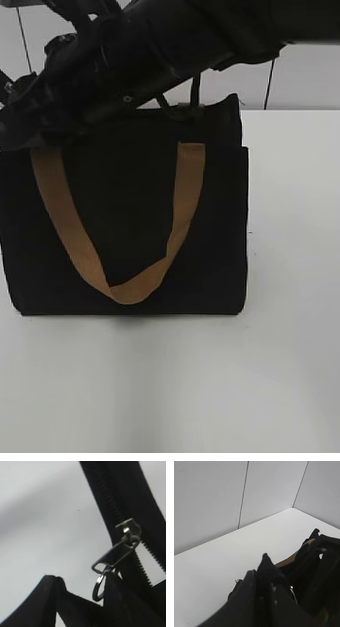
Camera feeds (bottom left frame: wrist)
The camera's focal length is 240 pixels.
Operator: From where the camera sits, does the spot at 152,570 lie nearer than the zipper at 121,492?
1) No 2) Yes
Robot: 1)
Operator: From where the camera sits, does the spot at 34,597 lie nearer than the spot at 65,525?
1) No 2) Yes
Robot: 2)
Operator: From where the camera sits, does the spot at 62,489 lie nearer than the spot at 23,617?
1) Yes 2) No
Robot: 2)
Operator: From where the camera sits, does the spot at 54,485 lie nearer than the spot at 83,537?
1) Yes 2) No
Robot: 2)
